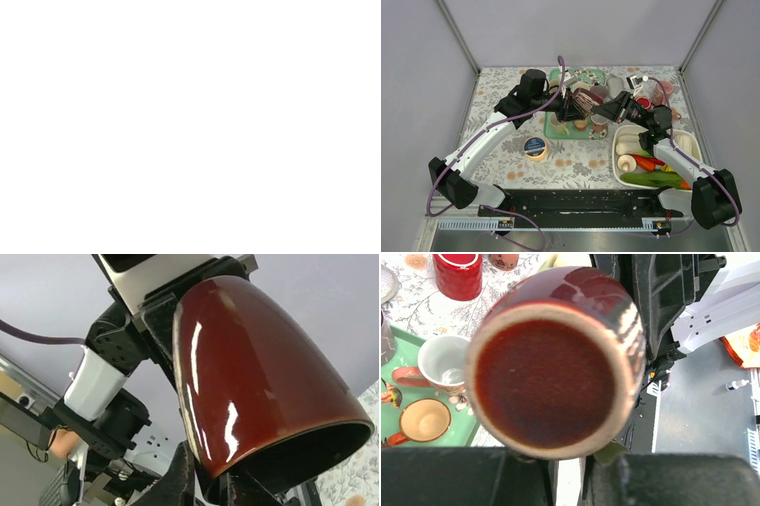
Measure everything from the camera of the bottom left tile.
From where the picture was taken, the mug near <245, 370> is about 115 mm away.
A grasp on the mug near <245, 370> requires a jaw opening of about 55 mm.
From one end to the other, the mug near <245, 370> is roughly 98 mm.
